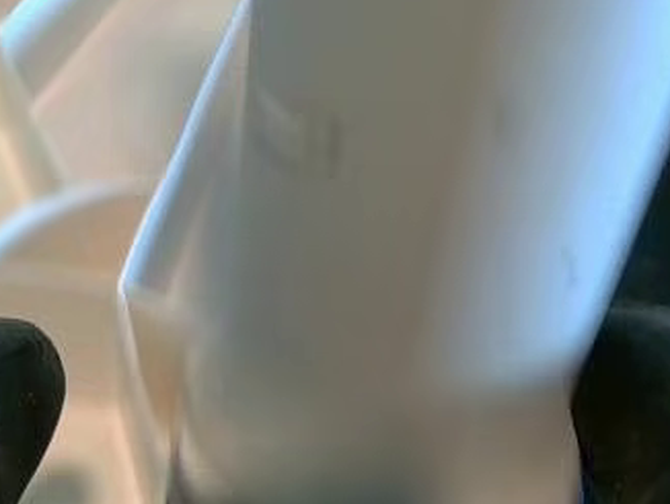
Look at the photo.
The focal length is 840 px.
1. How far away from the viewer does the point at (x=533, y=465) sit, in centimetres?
9.5 cm.
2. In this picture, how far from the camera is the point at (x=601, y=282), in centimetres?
8.5 cm.
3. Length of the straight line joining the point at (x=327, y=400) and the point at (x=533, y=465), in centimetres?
2.5 cm.
